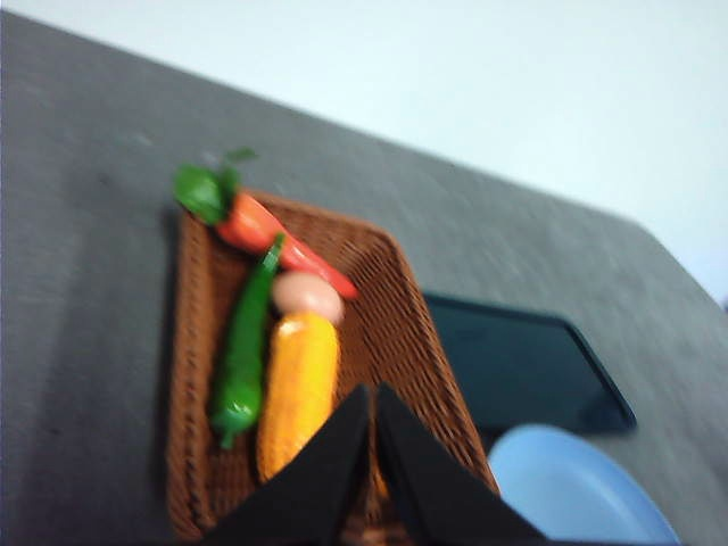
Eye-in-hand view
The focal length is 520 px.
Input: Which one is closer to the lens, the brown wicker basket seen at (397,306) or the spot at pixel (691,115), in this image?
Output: Of the brown wicker basket seen at (397,306) and the spot at pixel (691,115), the one in front from the camera's view is the brown wicker basket seen at (397,306).
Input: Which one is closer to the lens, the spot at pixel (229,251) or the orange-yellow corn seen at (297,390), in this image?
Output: Of the spot at pixel (229,251) and the orange-yellow corn seen at (297,390), the one in front from the camera's view is the orange-yellow corn seen at (297,390).
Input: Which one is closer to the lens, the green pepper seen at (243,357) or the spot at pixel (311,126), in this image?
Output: Of the green pepper seen at (243,357) and the spot at pixel (311,126), the one in front from the camera's view is the green pepper seen at (243,357).
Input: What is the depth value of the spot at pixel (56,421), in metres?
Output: Along the camera's viewing axis, the spot at pixel (56,421) is 0.302 m out.
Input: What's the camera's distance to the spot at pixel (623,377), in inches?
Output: The spot at pixel (623,377) has a depth from the camera of 25.1 in.
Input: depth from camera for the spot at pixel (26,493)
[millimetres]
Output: The spot at pixel (26,493) is at a depth of 269 mm.
